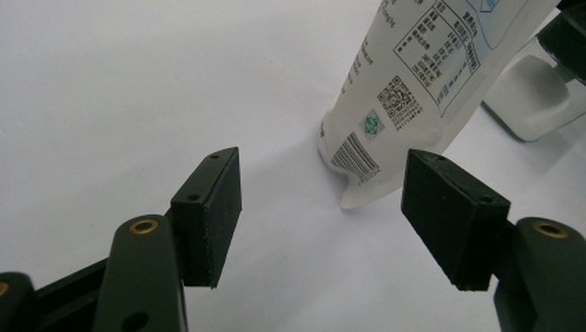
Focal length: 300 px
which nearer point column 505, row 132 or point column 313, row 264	point column 313, row 264
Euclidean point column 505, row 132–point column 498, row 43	8.8 inches
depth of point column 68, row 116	6.6 inches
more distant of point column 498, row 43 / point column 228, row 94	point column 228, row 94
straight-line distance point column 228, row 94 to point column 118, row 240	6.1 inches
